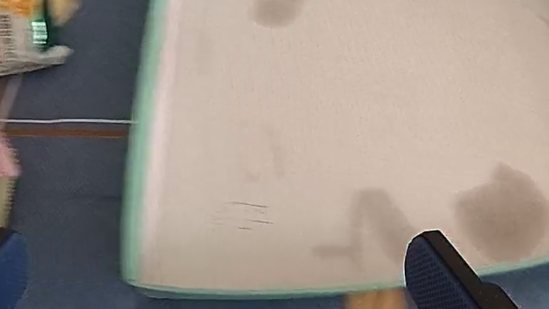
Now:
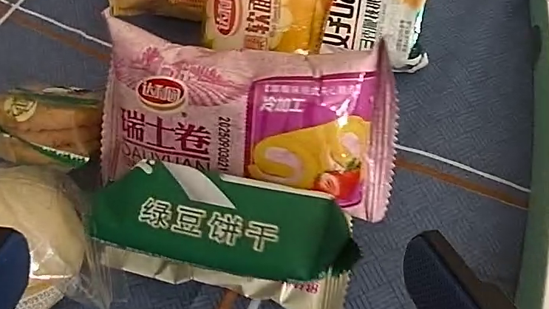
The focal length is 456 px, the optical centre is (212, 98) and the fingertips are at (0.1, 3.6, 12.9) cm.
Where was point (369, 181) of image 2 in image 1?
out of view
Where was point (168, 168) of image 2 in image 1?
out of view
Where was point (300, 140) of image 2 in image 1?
out of view
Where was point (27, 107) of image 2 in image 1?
out of view
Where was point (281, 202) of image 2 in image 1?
out of view
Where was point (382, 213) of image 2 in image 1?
[17, 169]
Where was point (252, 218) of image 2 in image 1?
out of view
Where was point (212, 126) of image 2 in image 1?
out of view
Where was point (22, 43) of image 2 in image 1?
out of view
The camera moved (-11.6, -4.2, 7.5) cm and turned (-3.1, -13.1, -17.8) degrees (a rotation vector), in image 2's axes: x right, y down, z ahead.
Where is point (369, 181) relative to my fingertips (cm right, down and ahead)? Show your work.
In image 1: out of view, so can't triangulate
Depth ≈ 14.4 cm
Right of the camera ≈ 5.2 cm
Down from the camera ≈ 2.8 cm
Offset = (right, down, depth) - fingertips = (5.2, 2.8, 14.4) - (0.1, 3.6, 12.9) = (5.1, -0.8, 1.5) cm
Between the fingers? no
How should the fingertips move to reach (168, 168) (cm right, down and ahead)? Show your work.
In image 1: out of view, so can't triangulate
Depth ≈ 13.0 cm
Right of the camera = (x - centre x) × depth / focal length = (168 - 212) × 13.0 / 456 = -1.3 cm
Down from the camera = (y - centre y) × depth / focal length = (168 - 98) × 13.0 / 456 = 2.0 cm
Offset = (right, down, depth) - fingertips = (-1.3, 2.0, 13.0) - (0.1, 3.6, 12.9) = (-1.4, -1.6, 0.1) cm
Between the fingers? maybe
